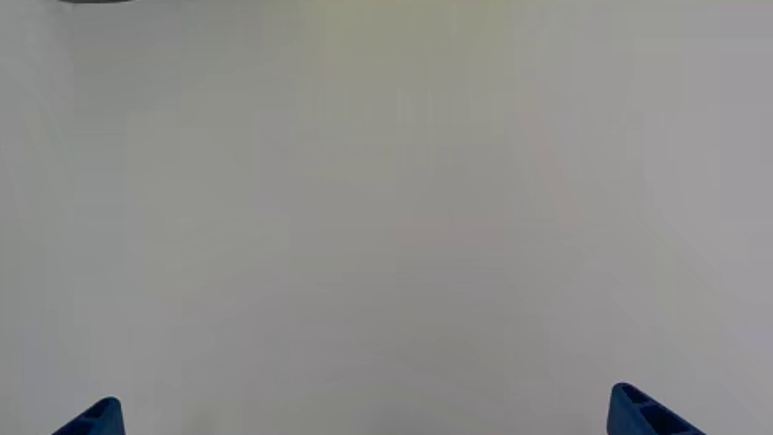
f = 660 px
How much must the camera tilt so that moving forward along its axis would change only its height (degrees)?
50
